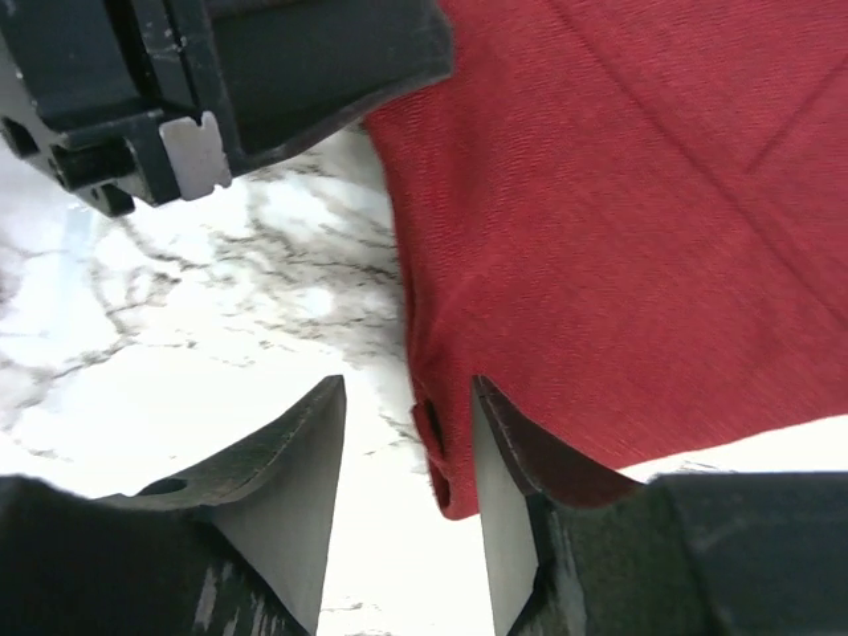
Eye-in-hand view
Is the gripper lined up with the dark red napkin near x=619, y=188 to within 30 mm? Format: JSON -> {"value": false}
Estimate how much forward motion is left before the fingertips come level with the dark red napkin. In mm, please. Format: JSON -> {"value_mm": 63}
